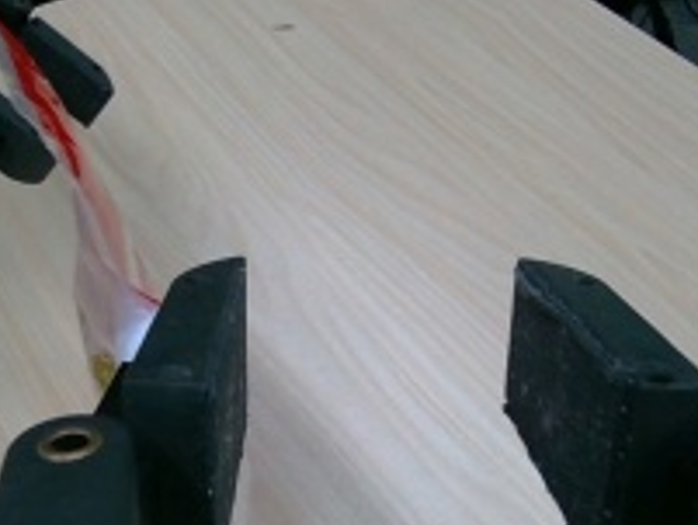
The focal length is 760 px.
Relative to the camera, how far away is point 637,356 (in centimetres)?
7.8

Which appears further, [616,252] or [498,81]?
[498,81]

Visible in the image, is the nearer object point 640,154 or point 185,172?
point 185,172

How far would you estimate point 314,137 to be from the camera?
1.476 ft

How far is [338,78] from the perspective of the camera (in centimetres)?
48.5

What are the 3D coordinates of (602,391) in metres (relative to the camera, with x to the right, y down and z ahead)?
(0.025, 0.013, 0.077)

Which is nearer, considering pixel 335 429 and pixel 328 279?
pixel 335 429

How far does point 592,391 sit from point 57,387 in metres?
0.30

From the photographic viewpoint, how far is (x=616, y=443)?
0.247ft

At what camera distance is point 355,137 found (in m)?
0.45

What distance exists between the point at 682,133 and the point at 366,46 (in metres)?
0.21

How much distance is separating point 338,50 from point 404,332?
0.728ft

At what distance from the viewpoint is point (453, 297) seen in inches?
15.22

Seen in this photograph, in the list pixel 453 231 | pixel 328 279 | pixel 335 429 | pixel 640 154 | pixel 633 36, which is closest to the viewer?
pixel 335 429

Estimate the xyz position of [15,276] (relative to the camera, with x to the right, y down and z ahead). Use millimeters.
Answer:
(-166, 7, 368)

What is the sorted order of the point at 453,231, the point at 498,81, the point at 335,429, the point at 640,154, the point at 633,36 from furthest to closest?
the point at 633,36, the point at 498,81, the point at 640,154, the point at 453,231, the point at 335,429

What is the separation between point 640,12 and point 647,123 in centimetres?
133.5

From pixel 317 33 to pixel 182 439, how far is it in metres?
0.47

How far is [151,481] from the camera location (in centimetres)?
7.0

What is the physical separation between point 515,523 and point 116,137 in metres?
0.30

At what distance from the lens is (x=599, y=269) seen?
0.41 meters

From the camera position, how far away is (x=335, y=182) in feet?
1.41

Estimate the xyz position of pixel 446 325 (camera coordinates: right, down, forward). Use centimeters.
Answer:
(4.8, 3.1, 37.6)
